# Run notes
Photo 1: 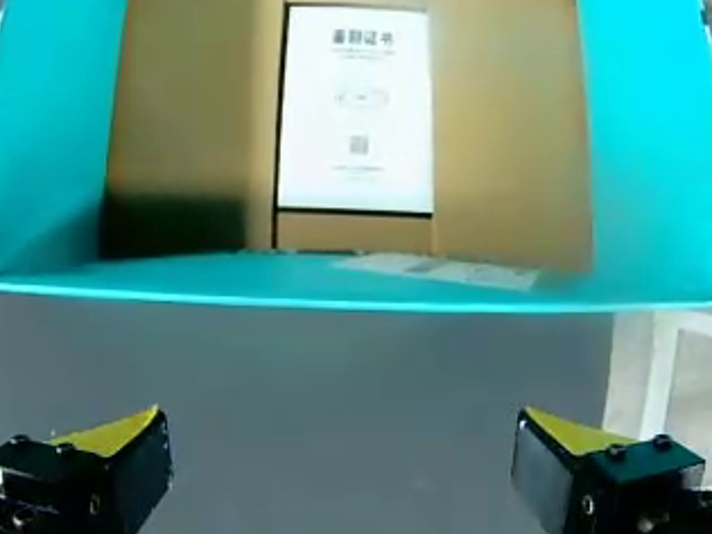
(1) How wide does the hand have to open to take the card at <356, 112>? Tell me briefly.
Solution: The card at <356, 112> is roughly 114 millimeters across.
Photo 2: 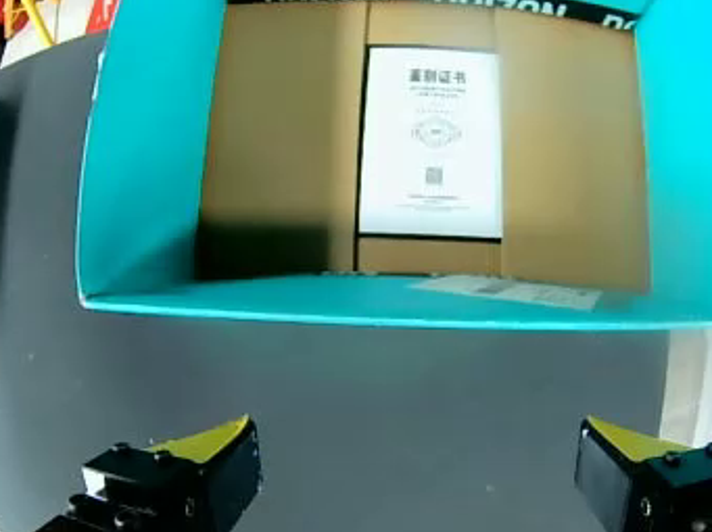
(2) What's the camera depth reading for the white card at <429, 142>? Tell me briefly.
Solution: The camera is separated from the white card at <429, 142> by 346 millimeters.
